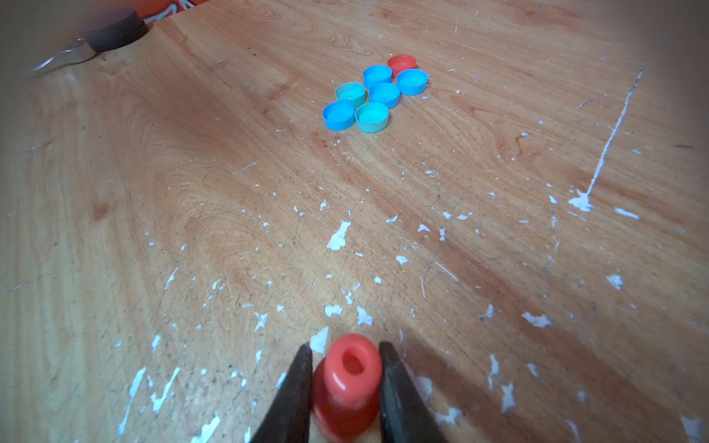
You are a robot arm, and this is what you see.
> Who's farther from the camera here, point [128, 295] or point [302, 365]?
It's point [128, 295].
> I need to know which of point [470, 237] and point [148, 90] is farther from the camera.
Point [148, 90], by depth.
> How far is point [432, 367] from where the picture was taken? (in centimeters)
Roughly 11 cm.
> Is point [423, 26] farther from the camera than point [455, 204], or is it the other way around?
I think point [423, 26].
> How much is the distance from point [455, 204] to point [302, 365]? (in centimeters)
Around 12 cm, point to point.
